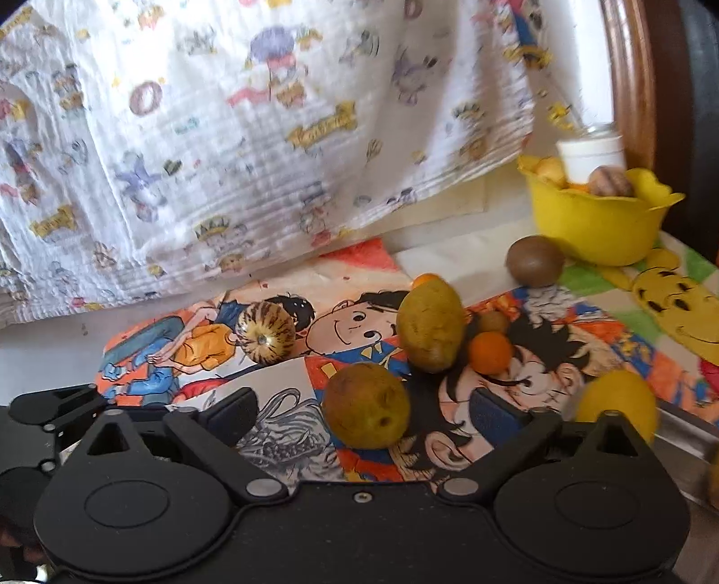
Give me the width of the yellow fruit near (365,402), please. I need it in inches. Around 2.0 inches, I'd say.
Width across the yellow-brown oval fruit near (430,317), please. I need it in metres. Somewhere near 0.051 metres.
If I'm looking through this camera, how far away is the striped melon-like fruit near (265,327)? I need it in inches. I'd estimate 10.1 inches.
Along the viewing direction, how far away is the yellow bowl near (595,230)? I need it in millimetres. 278 millimetres or so.
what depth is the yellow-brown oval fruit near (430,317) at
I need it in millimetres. Maybe 230 millimetres.
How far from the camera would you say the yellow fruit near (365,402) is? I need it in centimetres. That's 17.5 centimetres.
